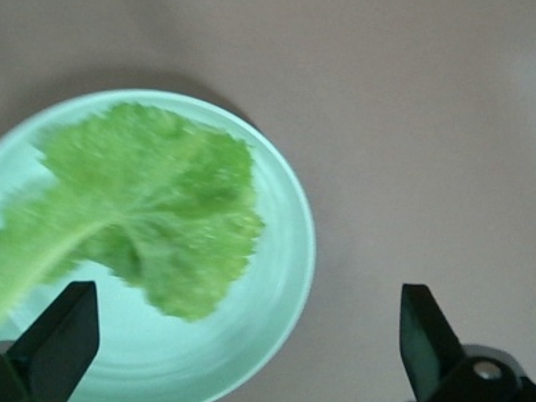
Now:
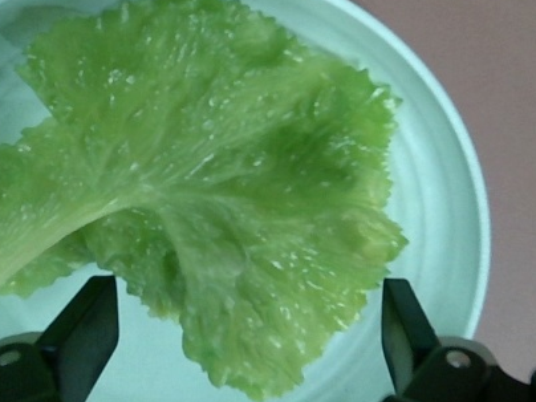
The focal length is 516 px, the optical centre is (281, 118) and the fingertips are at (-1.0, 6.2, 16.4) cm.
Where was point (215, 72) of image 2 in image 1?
[146, 145]
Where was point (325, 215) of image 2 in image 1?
[217, 215]
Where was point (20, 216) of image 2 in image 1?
[46, 237]
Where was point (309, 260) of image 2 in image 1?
[211, 242]
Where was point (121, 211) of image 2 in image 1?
[102, 228]
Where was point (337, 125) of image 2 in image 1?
[218, 165]
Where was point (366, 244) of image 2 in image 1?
[242, 229]
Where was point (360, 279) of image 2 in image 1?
[242, 249]
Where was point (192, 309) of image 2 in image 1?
[147, 275]
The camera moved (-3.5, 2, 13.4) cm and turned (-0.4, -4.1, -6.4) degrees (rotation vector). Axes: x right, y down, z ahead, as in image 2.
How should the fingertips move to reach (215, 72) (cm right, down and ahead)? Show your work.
In image 1: (146, 145)
Lens distortion: small
Corrected for the turn = (146, 145) rotated by (0.4, 4.1, 6.4) degrees = (183, 128)
Disparity in y = 128 - 72 = 56 px
Pixels from centre = 128 - 118 = 10 px
Depth = (focal length · move down - pixels from centre · move ahead) / disparity = (516 · 2 - 10 · 13.4) / 56 = (1032 - 134) / 56 = 898 / 56 = 16.0 cm
Right of the camera = (x - centre x) · depth / focal length = (215 - 281) · 16.0 / 516 = -2.0 cm
Down from the camera = (y - centre y) · depth / focal length = (72 - 118) · 16.0 / 516 = -1.4 cm
Offset = (right, down, depth) - fingertips = (-2.0, -1.4, 16.0) - (-1.0, 6.2, 16.4) = (-1.0, -7.6, -0.4) cm
Between the fingers? no
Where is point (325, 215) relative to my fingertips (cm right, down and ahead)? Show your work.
In image 1: (217, 215)
Lens distortion: small
Corrected for the turn = (217, 215) rotated by (0.4, 4.1, 6.4) degrees = (244, 205)
Disparity in x = 244 - 325 = -81 px
Pixels from centre = 244 - 281 = -37 px
Depth = (focal length · move right - pixels from centre · move ahead) / disparity = (516 · (-3.5) - (-37) · 13.4) / (-81) = (-1806 - (-495.8)) / (-81) = -1310.2 / (-81) = 16.2 cm
Right of the camera = (x - centre x) · depth / focal length = (325 - 281) · 16.2 / 516 = 1.4 cm
Down from the camera = (y - centre y) · depth / focal length = (215 - 118) · 16.2 / 516 = 3.0 cm
Offset = (right, down, depth) - fingertips = (1.4, 3.0, 16.2) - (-1.0, 6.2, 16.4) = (2.4, -3.2, -0.2) cm
Between the fingers? no
